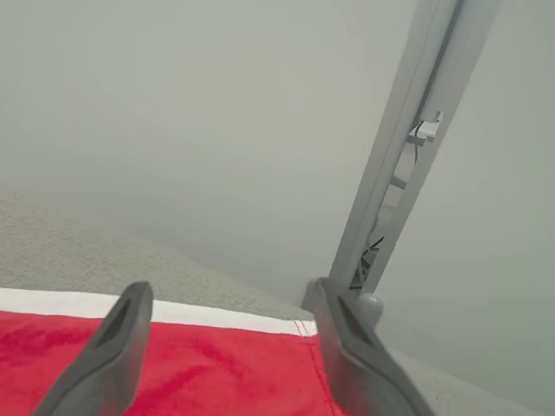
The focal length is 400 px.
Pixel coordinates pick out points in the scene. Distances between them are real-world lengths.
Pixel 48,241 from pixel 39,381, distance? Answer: 181 millimeters
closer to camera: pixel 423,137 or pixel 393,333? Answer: Pixel 423,137
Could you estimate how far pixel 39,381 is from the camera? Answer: 174 millimeters
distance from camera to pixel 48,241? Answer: 324 millimeters
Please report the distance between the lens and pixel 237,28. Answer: 536 millimeters
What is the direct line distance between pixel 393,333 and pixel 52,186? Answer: 668 millimeters
